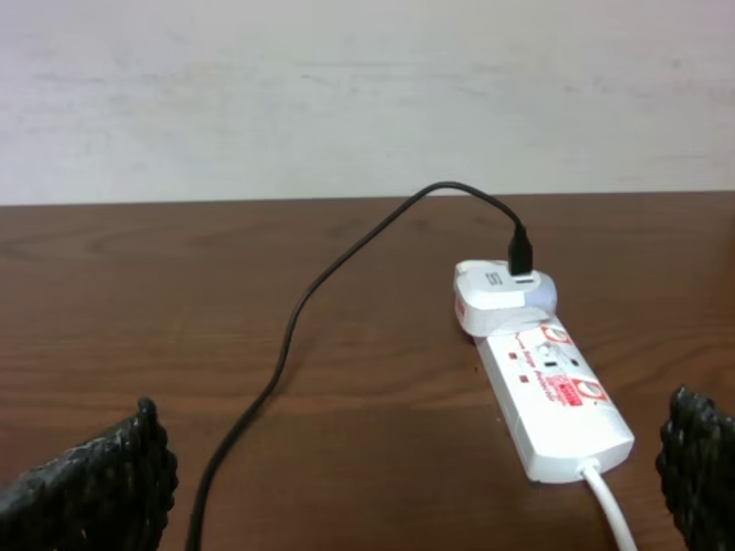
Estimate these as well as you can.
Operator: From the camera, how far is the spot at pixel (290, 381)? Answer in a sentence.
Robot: I'd estimate 13.6in.
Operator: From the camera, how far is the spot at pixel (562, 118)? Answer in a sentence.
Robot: I'd estimate 22.7in.
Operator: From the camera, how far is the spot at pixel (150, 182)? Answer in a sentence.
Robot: I'd estimate 23.5in.
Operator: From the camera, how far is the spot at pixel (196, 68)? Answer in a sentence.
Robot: I'd estimate 21.1in.
